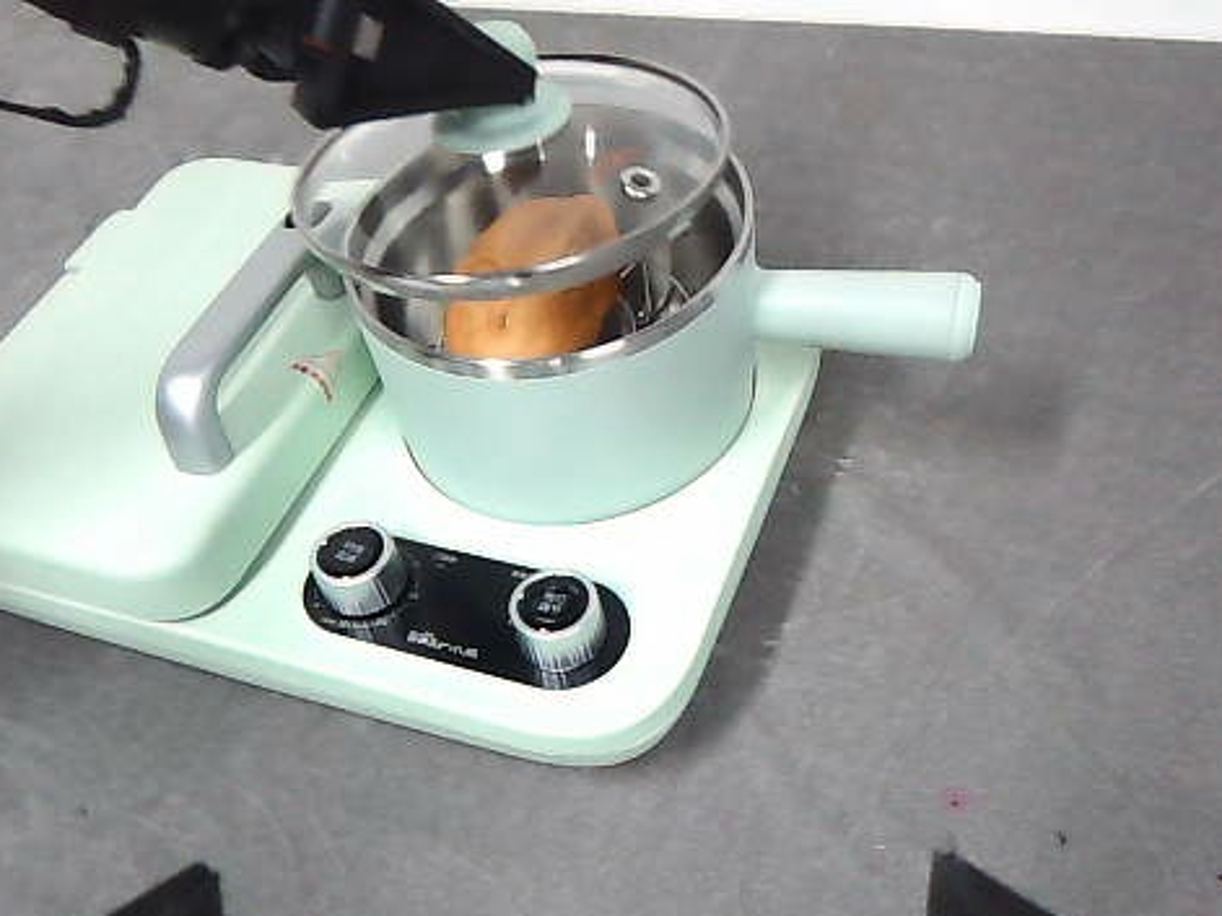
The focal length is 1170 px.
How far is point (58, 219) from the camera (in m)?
0.758
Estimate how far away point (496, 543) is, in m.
0.463
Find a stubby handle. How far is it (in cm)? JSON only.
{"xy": [873, 312], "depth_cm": 42.3}
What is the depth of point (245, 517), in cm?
46.3
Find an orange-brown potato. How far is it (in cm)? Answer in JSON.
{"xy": [556, 323], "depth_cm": 42.9}
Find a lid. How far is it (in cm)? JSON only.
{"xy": [393, 201], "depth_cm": 44.4}
